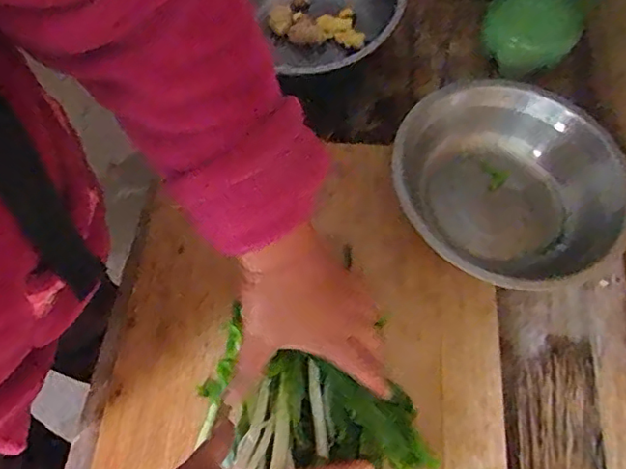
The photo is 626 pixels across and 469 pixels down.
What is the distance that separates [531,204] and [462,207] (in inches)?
2.87

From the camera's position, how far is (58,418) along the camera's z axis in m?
1.068

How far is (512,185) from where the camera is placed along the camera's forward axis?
23.43 inches

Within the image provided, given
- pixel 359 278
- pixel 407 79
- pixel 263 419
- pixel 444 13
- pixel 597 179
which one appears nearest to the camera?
pixel 263 419

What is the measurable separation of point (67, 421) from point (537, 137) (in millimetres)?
989

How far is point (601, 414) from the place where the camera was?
0.494 metres

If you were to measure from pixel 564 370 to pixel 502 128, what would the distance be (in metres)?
0.246

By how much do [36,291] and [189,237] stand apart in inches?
9.37

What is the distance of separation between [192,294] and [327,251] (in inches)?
5.41

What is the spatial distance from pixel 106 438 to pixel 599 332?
1.472 ft

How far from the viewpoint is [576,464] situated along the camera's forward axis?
0.479 m

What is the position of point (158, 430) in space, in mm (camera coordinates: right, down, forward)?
(-135, 173, 498)

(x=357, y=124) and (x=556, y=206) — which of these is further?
(x=357, y=124)

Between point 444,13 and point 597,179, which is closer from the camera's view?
point 597,179

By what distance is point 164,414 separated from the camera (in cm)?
50.2

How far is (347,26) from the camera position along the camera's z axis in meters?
0.737

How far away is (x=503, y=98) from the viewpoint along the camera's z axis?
595 millimetres

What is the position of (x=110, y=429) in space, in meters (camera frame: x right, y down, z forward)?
(-0.181, 0.175, 0.504)

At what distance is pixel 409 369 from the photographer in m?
0.515

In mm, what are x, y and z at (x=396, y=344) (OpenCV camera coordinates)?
(76, 100, 527)

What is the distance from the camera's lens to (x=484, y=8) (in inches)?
28.72

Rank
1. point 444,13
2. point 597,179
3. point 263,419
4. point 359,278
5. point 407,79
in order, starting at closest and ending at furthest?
point 263,419
point 359,278
point 597,179
point 407,79
point 444,13

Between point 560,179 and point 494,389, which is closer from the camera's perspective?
point 494,389
